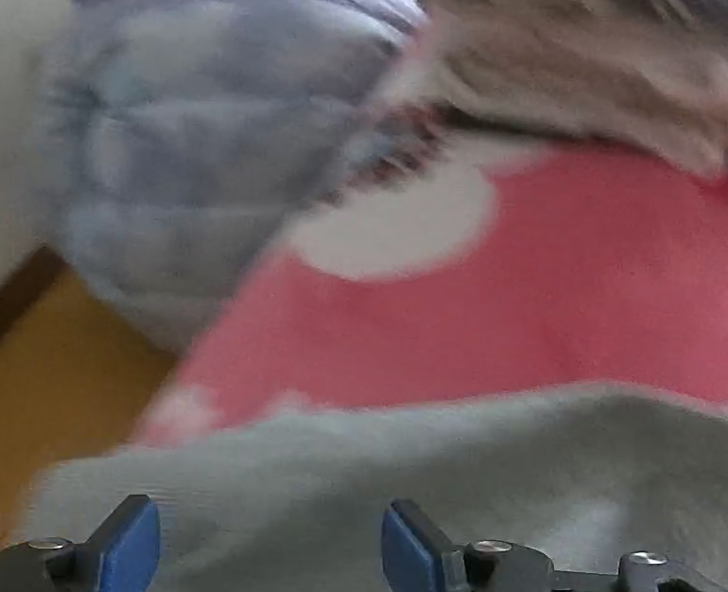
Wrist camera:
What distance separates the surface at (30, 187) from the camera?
81.2 cm.

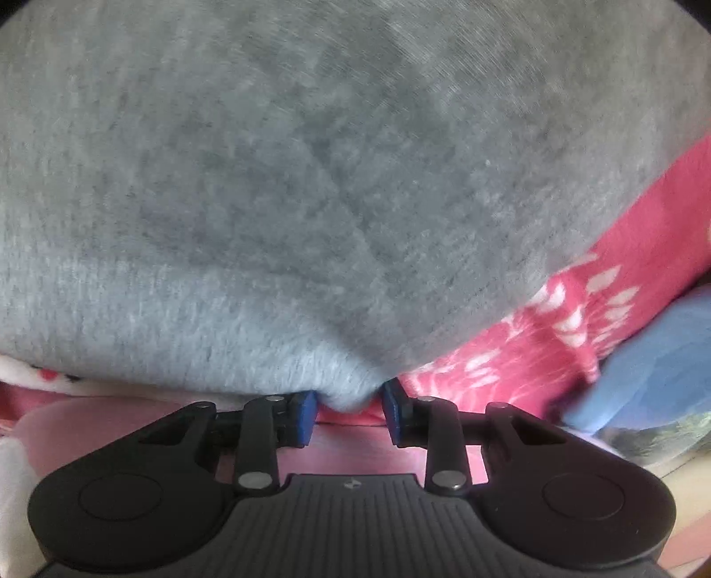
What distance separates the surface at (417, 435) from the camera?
9.3 cm.

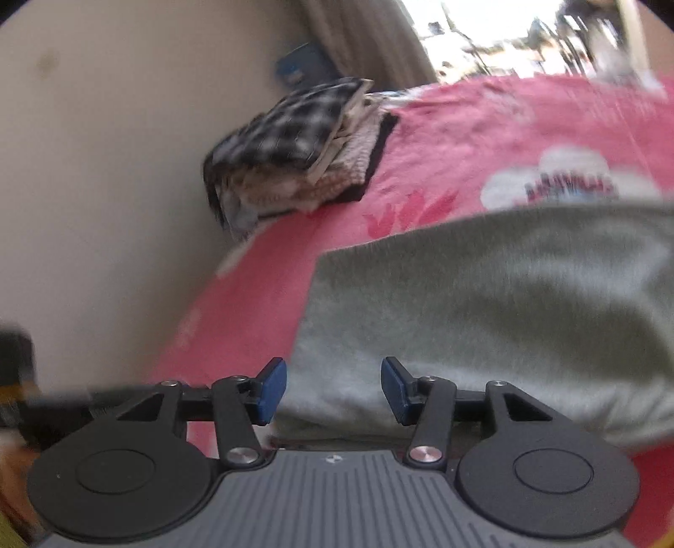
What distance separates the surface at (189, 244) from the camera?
111.8 cm.

